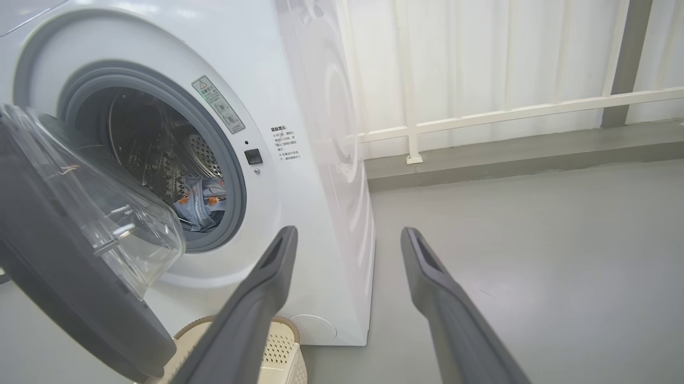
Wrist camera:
Relative to the camera, the slanted warning sticker @ x=219, y=104 sits at a depth of 36.2 centimeters.
The camera sees the spot at x=613, y=129 at a depth of 115.5 centimeters.
Of the spot at x=253, y=241 and the spot at x=305, y=169, nearest the camera position is the spot at x=305, y=169.
Of the spot at x=511, y=113 and the spot at x=208, y=224, the one in front from the camera's view is the spot at x=208, y=224.
The slanted warning sticker @ x=219, y=104 lies at a distance from the spot at x=613, y=129 of about 166.7 centimeters.
The actual distance between the spot at x=253, y=241 and the spot at x=208, y=224 is close to 14.4 centimeters.
